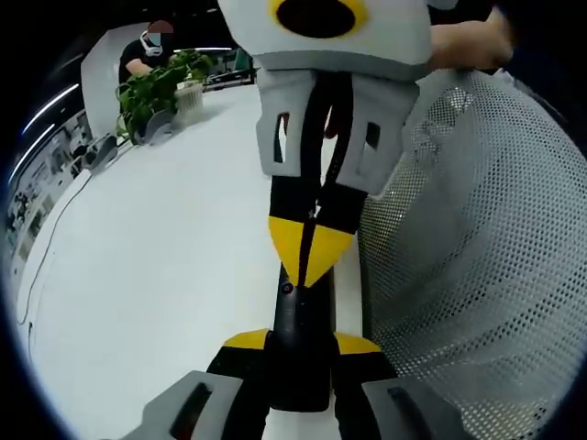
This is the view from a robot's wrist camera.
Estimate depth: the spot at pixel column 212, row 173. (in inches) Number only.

9.8

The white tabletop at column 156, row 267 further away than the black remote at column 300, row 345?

yes

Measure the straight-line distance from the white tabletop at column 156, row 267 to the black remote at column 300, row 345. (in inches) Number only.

6.1

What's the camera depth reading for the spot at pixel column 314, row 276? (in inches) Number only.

4.7

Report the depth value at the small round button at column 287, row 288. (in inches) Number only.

5.3

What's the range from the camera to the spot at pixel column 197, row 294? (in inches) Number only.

5.5

